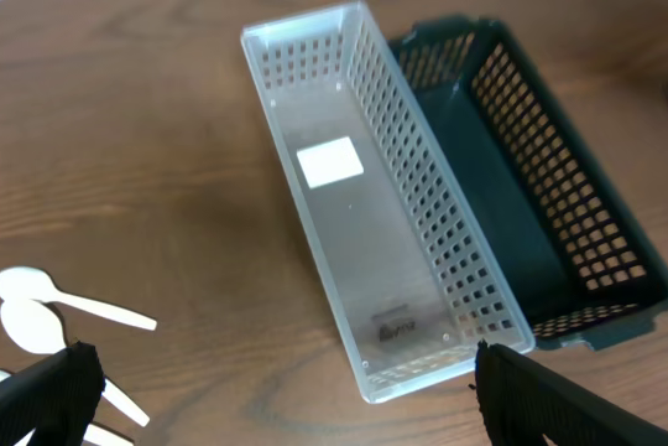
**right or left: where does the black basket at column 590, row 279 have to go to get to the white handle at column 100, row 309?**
left

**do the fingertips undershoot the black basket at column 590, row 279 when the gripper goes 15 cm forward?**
yes

